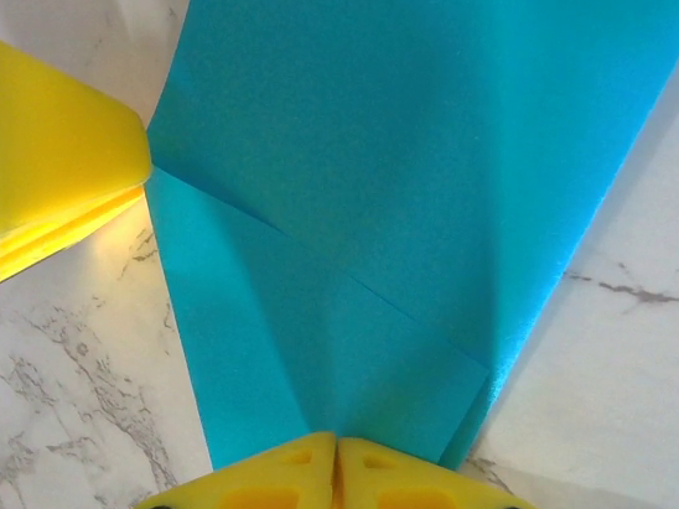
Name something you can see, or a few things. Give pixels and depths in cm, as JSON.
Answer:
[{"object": "paper", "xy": [413, 181], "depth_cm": 8.3}]

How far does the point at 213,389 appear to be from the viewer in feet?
0.361

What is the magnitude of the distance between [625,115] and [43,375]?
0.171 metres

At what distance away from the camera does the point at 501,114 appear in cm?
7.4

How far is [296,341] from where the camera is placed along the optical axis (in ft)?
0.315

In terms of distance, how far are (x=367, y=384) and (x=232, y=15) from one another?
0.267 feet

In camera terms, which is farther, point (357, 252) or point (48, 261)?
point (48, 261)

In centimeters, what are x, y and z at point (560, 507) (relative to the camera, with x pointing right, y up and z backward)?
(3.3, -3.8, -7.2)

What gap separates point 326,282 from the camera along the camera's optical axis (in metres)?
0.092

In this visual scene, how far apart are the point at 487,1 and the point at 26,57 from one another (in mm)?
75

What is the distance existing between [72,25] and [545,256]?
0.145 metres

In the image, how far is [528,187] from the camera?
0.238 ft

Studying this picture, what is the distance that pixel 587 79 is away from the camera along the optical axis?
0.224 feet

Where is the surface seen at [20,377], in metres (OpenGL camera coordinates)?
(-0.110, -0.042, -0.164)

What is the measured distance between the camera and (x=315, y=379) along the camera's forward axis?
9.4 centimetres

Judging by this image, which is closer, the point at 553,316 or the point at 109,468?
the point at 553,316

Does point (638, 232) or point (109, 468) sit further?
point (109, 468)

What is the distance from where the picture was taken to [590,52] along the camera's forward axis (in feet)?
0.223
